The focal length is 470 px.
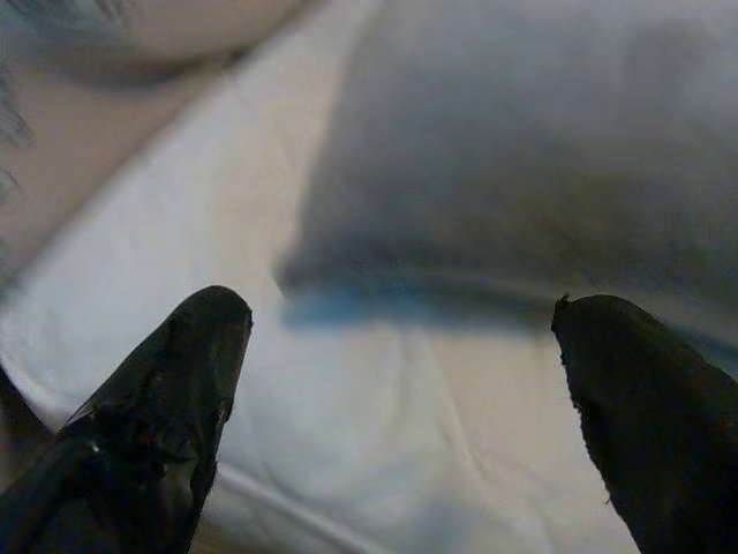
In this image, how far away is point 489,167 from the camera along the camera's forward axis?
8.20 inches

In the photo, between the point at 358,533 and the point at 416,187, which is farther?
the point at 358,533

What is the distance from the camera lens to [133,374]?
0.068 metres

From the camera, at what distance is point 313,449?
279 millimetres

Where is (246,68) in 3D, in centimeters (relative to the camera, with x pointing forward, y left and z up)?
(45.2, 11.5, 19.6)

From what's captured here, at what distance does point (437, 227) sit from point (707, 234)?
10.9 centimetres

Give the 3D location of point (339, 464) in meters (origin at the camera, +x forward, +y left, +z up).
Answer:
(0.276, 0.016, -0.111)

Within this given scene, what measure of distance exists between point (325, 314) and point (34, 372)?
0.179 m

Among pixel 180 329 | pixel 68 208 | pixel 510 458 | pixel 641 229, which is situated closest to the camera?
pixel 180 329

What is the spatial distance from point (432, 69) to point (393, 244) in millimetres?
89

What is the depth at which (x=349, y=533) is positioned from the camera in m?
0.277

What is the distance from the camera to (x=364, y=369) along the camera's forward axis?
289 millimetres

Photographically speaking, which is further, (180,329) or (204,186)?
(204,186)

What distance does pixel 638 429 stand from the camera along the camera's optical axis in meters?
0.073

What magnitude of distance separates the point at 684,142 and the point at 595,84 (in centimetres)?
4.5

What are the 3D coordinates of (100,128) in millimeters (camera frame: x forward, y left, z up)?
(342, 192, 105)

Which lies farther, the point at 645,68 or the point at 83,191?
the point at 83,191

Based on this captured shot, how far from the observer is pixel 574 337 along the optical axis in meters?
0.093

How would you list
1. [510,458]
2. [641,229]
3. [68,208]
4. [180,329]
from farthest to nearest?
[68,208]
[510,458]
[641,229]
[180,329]

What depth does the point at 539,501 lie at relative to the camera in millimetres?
253

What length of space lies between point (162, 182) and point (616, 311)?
1.125 feet

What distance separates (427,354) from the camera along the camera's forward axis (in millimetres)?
291

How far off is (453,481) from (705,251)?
6.66 inches
